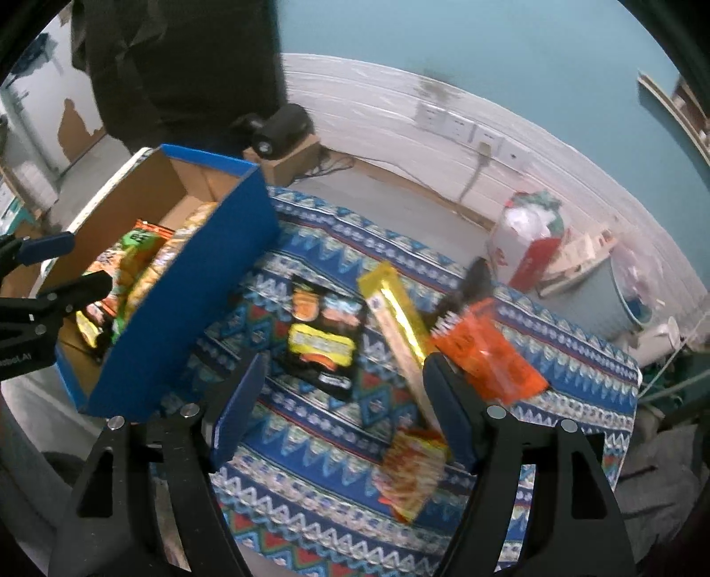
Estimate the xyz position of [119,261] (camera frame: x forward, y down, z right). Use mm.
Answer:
(228, -28, -251)

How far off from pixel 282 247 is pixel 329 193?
0.628 m

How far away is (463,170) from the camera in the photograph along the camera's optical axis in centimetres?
72.4

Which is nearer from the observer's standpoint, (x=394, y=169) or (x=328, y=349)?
(x=328, y=349)

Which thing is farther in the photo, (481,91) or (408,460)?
(481,91)

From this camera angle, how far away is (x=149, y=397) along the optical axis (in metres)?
0.224

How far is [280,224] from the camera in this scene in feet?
1.170

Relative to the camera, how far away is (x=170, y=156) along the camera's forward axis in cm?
32.5

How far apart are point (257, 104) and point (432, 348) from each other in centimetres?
93.0

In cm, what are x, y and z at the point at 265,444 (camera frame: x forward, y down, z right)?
(23.5, 15.8, -7.9)

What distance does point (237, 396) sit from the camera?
8.1cm

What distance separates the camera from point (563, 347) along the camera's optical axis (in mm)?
265

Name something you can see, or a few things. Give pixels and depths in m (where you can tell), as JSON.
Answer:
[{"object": "orange bag", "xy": [493, 351], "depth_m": 0.213}, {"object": "small orange-yellow bag", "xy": [413, 471], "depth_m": 0.189}, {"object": "black pack", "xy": [324, 337], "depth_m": 0.258}, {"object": "blue cardboard box", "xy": [191, 283], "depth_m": 0.234}, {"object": "grey bin", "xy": [590, 292]}, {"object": "patterned cloth", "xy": [577, 382]}]

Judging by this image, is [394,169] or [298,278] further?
[394,169]

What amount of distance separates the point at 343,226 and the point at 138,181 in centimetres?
32.3

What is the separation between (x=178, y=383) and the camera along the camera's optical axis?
0.251 meters

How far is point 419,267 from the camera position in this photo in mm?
318

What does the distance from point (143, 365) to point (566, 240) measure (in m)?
0.846
